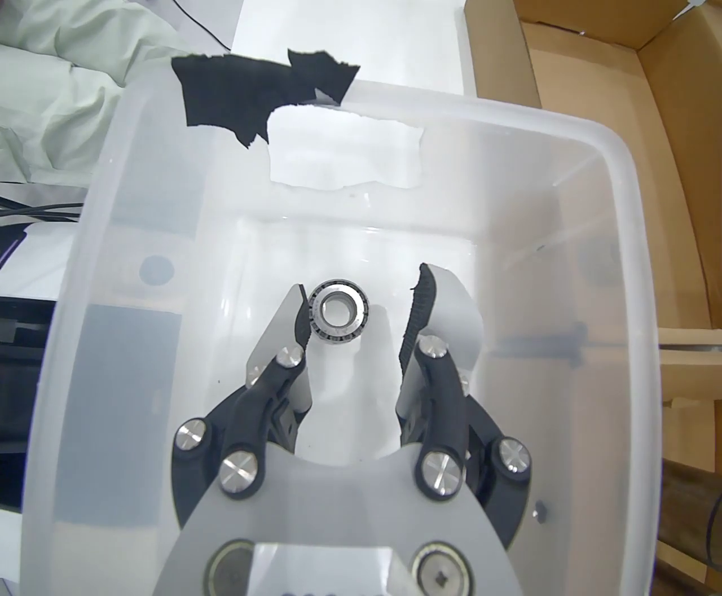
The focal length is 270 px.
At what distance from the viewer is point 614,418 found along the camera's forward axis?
0.086 meters

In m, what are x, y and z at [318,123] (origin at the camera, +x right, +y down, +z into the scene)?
(-0.023, -0.126, 0.208)

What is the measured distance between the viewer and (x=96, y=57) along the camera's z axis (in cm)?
35.7

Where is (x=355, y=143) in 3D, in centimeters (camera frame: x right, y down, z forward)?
(0.5, -10.9, 20.5)

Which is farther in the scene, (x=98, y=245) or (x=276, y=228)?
(x=276, y=228)

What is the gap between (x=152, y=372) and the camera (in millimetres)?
130

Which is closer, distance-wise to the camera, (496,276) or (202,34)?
(496,276)

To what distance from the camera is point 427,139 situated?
0.365 ft

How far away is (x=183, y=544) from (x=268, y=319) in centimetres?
13.2

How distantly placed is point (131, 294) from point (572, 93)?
0.357 meters

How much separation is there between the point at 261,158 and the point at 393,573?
0.498 ft

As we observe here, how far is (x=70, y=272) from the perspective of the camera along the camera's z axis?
0.080 meters

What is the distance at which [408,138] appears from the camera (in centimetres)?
20.8

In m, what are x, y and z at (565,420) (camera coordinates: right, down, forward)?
(0.091, 0.057, 0.106)

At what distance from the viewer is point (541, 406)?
0.120m

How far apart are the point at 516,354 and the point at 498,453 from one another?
92mm

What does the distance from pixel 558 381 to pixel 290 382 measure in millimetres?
115

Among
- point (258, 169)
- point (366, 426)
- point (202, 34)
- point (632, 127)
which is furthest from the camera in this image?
point (202, 34)

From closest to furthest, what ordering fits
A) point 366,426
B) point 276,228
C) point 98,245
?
point 98,245 < point 366,426 < point 276,228

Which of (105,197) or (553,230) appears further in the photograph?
(553,230)

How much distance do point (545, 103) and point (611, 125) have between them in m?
0.067

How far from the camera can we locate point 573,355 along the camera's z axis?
10.7cm

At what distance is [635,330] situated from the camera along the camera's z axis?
0.085 m
